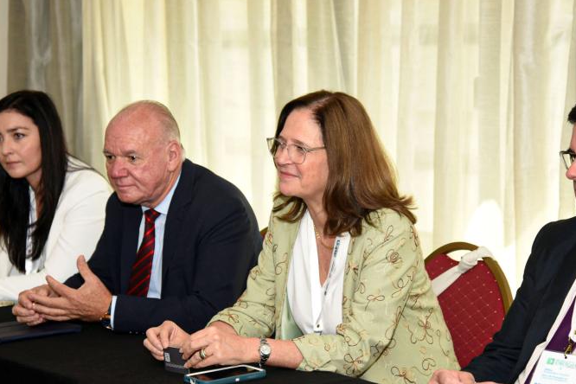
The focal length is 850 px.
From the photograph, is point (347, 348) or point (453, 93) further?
point (453, 93)

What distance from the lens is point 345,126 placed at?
93.3 inches

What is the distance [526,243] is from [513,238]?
0.19ft

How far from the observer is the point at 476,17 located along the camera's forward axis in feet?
11.9

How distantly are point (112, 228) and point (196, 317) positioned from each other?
0.58m

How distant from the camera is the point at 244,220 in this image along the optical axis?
290cm

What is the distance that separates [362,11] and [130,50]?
1663 millimetres

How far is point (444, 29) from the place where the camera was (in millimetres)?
3616

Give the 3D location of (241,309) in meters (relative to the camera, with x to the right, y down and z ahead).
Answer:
(-0.14, 0.35, 2.53)

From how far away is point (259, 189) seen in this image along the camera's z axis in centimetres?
441

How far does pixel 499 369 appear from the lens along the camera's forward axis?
2.18 meters

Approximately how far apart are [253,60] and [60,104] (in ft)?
4.69

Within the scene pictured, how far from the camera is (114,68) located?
16.5 feet

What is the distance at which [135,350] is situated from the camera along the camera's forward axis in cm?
221

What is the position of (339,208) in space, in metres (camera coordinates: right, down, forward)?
(0.14, 0.04, 2.35)

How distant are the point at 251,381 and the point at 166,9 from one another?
10.7 feet

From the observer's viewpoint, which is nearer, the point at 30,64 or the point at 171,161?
the point at 171,161

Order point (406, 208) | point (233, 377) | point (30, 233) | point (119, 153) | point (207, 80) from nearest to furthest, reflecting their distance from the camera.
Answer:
point (233, 377)
point (406, 208)
point (119, 153)
point (30, 233)
point (207, 80)

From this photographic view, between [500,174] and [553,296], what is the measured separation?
4.98 feet

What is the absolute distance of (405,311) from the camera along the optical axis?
2409 millimetres

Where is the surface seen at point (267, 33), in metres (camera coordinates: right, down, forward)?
(-0.10, -0.82, 4.38)

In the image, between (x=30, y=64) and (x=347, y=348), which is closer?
(x=347, y=348)

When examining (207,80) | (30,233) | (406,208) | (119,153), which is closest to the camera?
(406,208)
